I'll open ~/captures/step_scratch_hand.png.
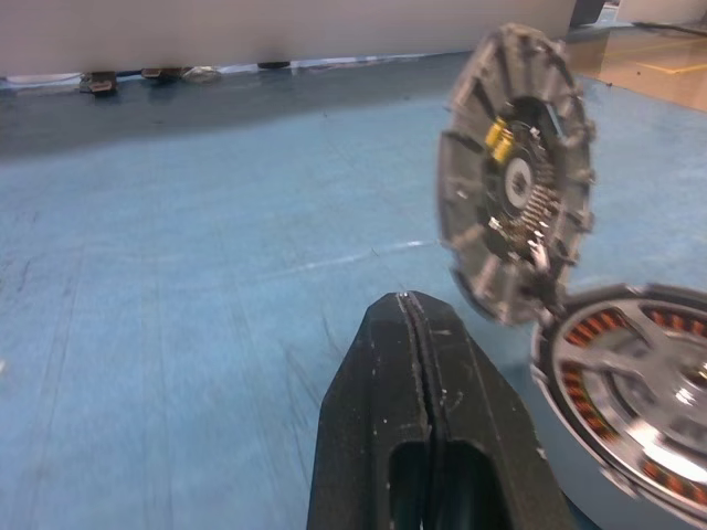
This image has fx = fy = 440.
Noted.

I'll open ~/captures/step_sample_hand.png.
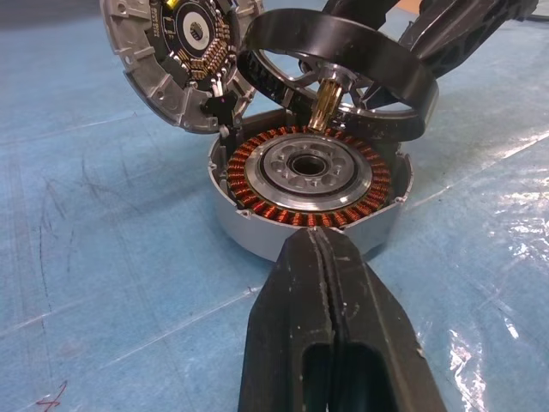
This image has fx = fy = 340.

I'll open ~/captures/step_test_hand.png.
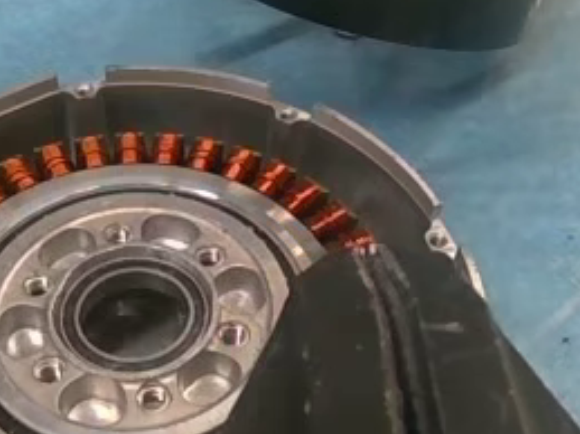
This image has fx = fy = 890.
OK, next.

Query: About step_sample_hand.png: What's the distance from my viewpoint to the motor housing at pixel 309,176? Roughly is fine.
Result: 155 millimetres
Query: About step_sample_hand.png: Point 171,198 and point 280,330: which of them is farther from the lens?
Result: point 171,198
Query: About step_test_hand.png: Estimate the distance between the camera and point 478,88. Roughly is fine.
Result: 214 millimetres
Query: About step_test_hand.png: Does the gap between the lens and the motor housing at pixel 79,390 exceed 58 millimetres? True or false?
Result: true
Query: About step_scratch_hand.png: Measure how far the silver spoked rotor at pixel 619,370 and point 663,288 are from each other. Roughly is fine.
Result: 50 millimetres
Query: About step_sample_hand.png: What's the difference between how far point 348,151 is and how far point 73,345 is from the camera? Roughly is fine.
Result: 40 millimetres
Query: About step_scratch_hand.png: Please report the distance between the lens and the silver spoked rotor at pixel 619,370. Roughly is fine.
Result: 140 millimetres
